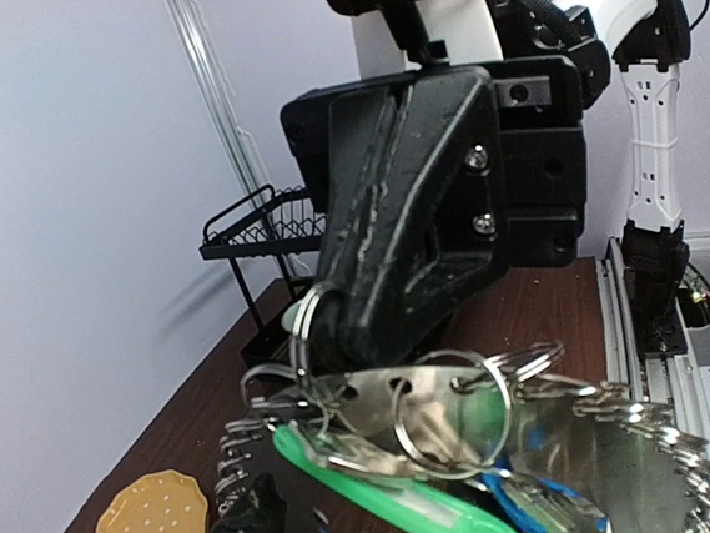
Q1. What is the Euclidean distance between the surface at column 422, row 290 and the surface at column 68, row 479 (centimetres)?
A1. Approx. 69.5 centimetres.

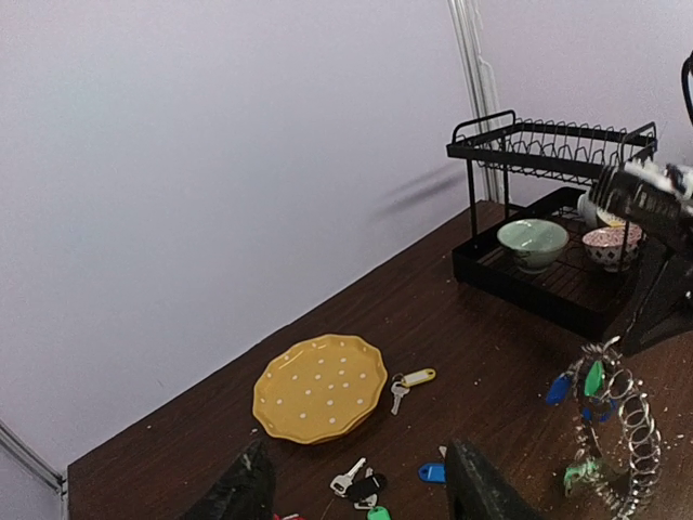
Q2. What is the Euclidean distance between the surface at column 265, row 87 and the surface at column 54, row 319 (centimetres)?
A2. Approx. 49.4 centimetres.

